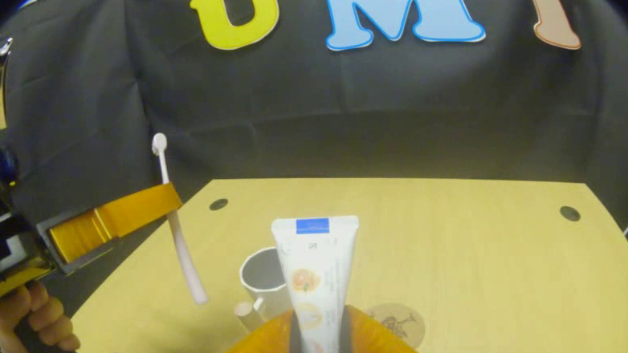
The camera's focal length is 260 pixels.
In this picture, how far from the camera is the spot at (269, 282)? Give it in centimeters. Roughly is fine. 30 centimeters
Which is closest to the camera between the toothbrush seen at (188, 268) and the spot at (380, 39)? The toothbrush seen at (188, 268)
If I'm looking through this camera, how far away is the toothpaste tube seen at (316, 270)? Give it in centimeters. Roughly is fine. 10 centimeters
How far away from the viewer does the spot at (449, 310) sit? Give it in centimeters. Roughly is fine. 26 centimeters
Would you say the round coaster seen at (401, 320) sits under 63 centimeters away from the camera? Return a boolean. True
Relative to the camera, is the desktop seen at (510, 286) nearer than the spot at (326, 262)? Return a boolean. False
